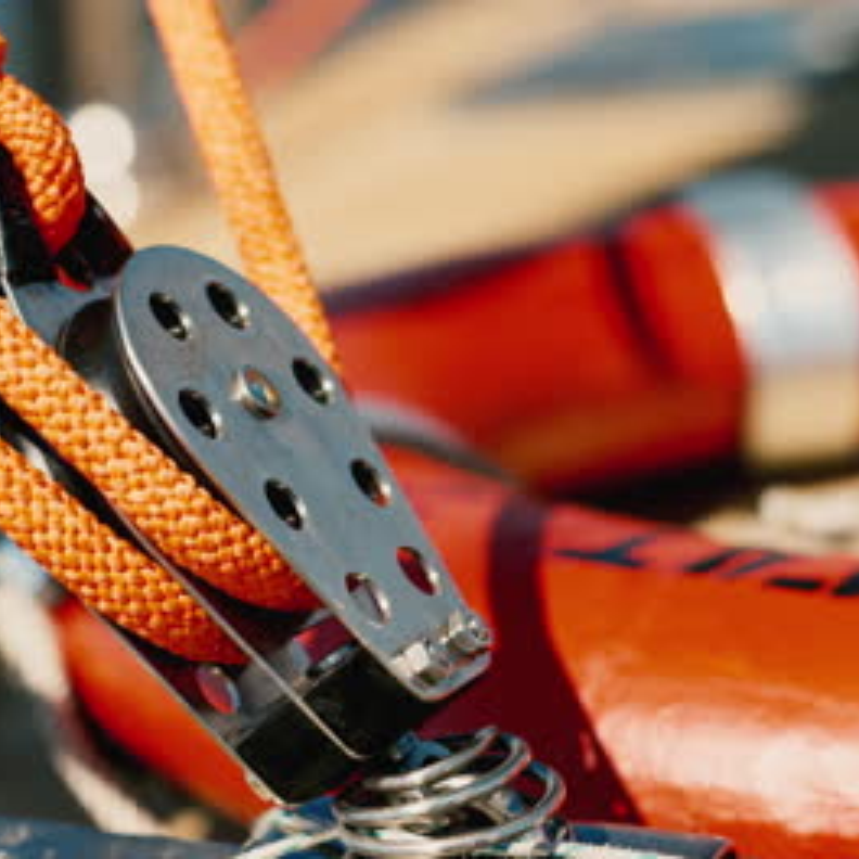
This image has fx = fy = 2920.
Which is nearest the camera out of the silver band on buoy and the spot at pixel <854, 645>? Use a full sentence.
Of the silver band on buoy and the spot at pixel <854, 645>, the lower depth value goes to the spot at pixel <854, 645>.
Where along the depth axis is the spot at pixel <697, 317>, counting from the camera, in millimetres? Use a full sentence.
The photo places the spot at pixel <697, 317> at a depth of 1039 millimeters.
The spot at pixel <684, 688> — depth, in millimetres? Use a full sentence.
In this image, the depth of the spot at pixel <684, 688> is roughly 700 millimeters.
